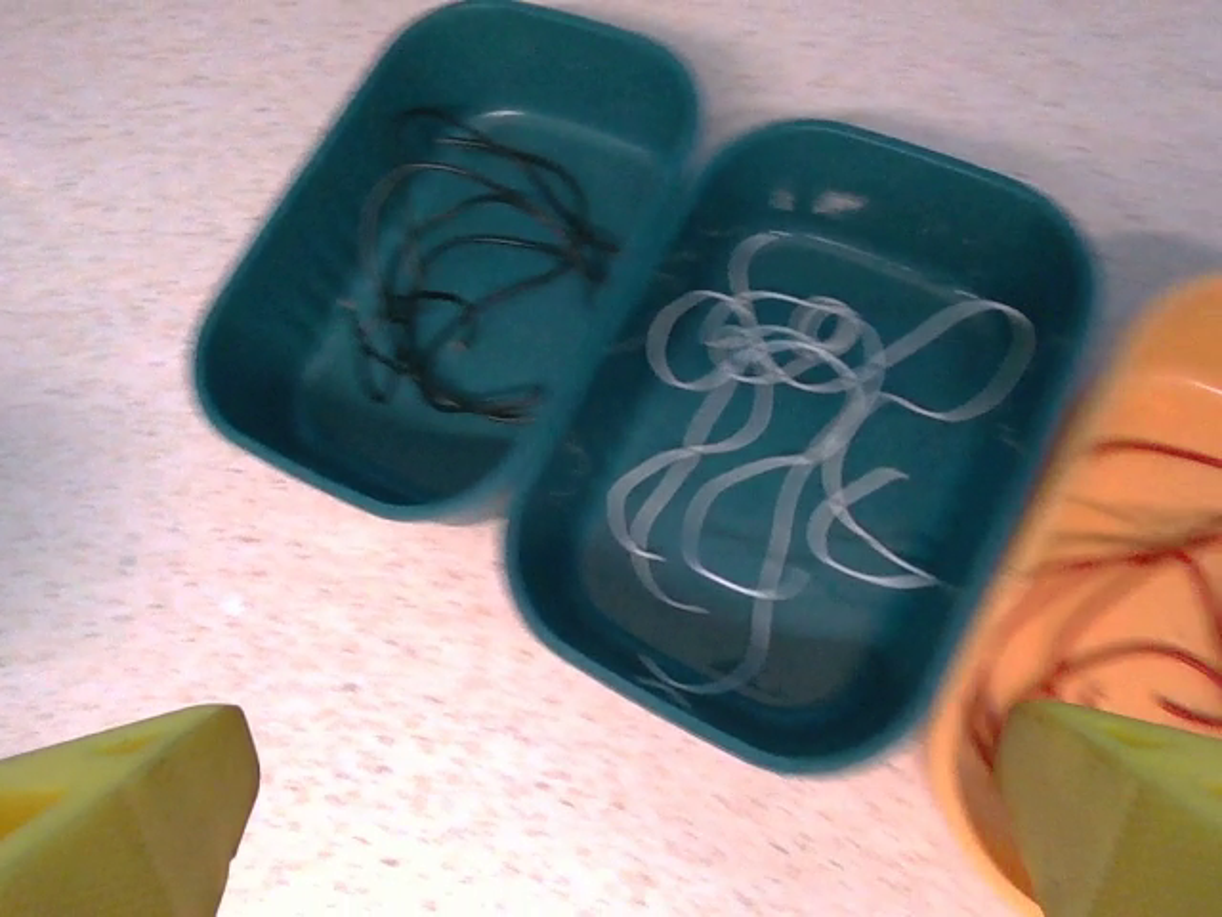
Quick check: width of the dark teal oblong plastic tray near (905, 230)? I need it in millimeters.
162

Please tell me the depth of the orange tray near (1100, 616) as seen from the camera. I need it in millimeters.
298

